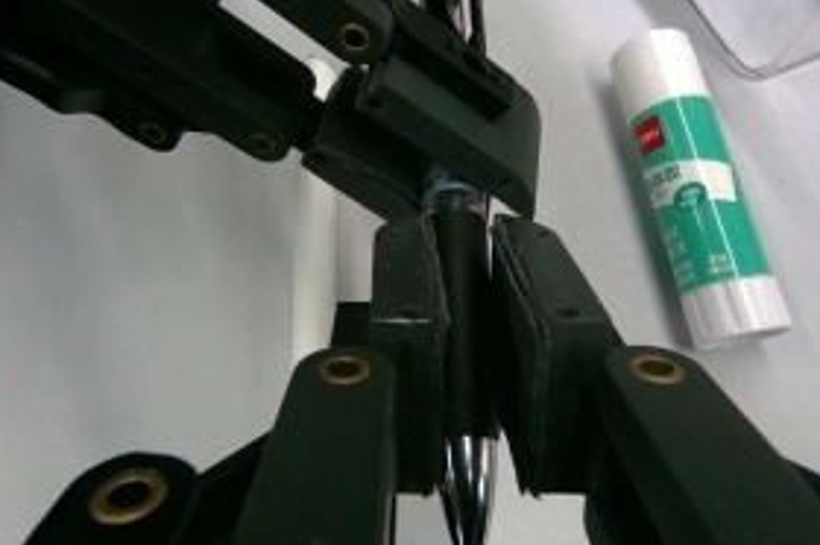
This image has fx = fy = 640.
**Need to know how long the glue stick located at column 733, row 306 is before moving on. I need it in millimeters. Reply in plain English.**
Lengthwise, the glue stick located at column 733, row 306 comes in at around 95 mm.

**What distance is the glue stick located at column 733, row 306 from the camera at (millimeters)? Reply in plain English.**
From the lens, the glue stick located at column 733, row 306 is about 167 mm away.

